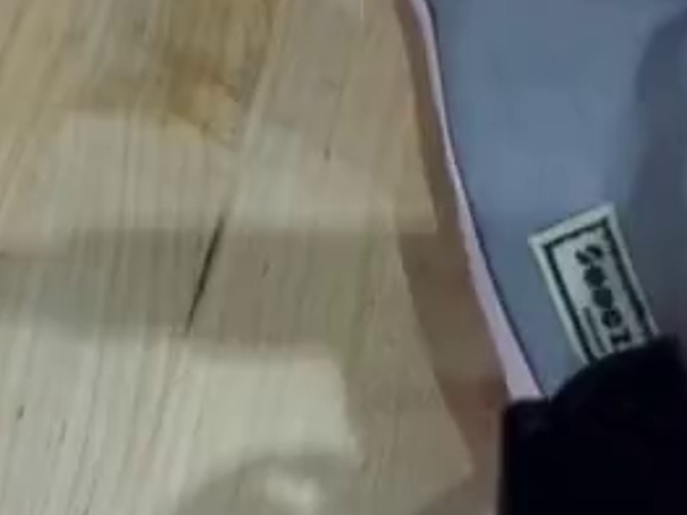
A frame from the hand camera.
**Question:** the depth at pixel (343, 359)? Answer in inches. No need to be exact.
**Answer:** 10

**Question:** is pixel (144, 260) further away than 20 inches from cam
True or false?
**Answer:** false

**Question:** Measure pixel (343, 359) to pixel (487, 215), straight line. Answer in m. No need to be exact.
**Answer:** 0.06

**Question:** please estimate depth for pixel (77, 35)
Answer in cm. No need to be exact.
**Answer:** 27

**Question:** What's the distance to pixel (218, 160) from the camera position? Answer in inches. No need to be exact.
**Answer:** 10

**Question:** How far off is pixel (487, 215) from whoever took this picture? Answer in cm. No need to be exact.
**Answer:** 23

